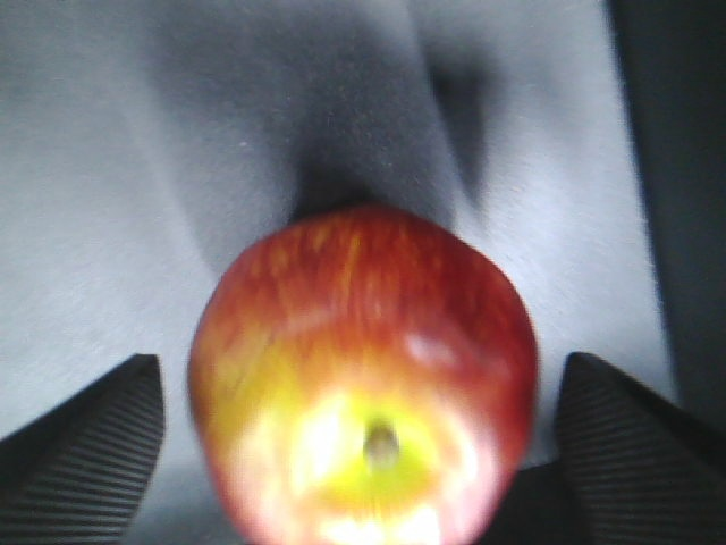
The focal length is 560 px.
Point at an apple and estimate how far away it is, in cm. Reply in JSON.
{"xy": [364, 357], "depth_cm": 8.9}
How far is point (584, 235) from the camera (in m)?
0.163
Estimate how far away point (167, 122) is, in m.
0.141
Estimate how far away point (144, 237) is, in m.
0.156
